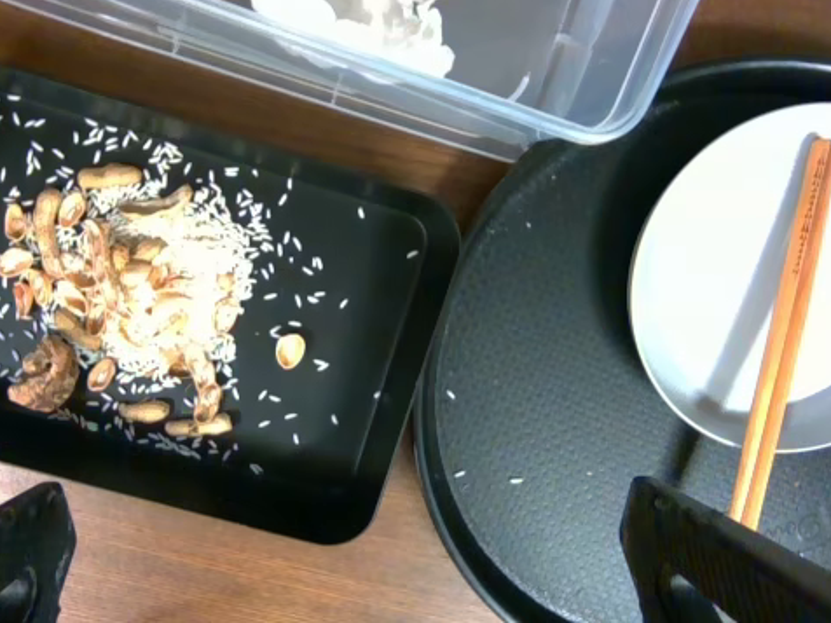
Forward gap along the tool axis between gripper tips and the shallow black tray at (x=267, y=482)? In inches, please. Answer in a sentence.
The shallow black tray at (x=267, y=482) lies ahead of the gripper tips, along the gripper axis, by 7in.
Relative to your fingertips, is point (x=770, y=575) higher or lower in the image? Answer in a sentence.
In the image, point (x=770, y=575) appears lower than the fingertips.
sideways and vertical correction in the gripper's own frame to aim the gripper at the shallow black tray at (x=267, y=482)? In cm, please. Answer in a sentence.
To line the gripper up with the shallow black tray at (x=267, y=482) in its own frame, it should move 5cm left and 16cm down.
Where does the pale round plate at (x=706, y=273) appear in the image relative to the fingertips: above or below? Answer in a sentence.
The pale round plate at (x=706, y=273) appears above the fingertips in the image.
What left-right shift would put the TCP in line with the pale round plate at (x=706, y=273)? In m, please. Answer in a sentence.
The side-to-side move that centers the gripper on the pale round plate at (x=706, y=273) is 0.20m right.
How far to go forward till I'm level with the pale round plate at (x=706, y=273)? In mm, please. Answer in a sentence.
Looking down the gripper's axis, the fingertips are behind the pale round plate at (x=706, y=273) by 222mm.
